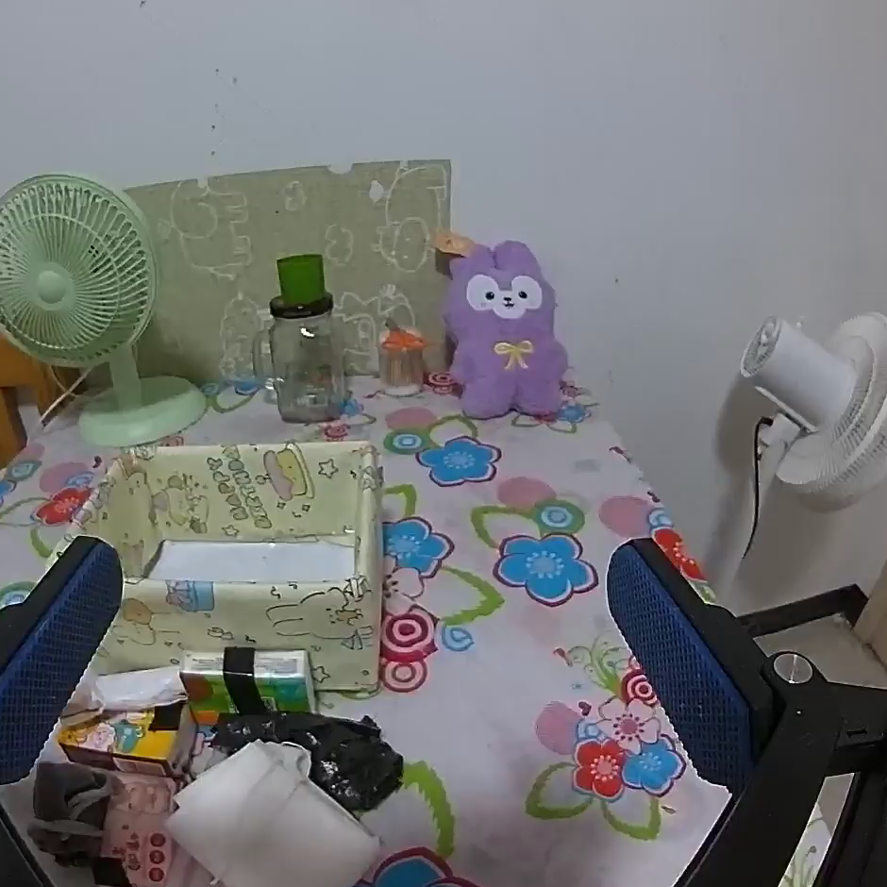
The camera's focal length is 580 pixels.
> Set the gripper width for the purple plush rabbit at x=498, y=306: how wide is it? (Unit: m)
Roughly 0.120 m
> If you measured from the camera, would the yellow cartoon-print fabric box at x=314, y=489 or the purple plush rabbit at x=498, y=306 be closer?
The yellow cartoon-print fabric box
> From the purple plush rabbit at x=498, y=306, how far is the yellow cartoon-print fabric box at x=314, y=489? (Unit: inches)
Roughly 13.4 in
